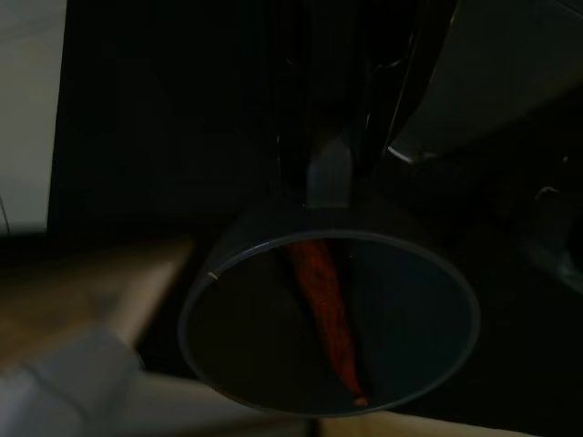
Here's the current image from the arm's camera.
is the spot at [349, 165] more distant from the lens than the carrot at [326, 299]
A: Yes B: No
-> B: No
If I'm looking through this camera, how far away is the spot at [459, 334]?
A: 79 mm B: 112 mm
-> B: 112 mm
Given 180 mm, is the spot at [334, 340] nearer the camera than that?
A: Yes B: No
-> A: Yes
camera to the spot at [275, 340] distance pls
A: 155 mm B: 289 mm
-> A: 155 mm
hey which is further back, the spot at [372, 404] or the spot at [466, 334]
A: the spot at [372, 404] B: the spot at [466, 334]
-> A: the spot at [372, 404]
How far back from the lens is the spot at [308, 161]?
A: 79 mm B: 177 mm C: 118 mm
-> A: 79 mm
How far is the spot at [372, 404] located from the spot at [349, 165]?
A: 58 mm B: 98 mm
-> B: 98 mm
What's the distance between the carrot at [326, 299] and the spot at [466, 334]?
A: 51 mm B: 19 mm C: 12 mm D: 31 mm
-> A: 51 mm
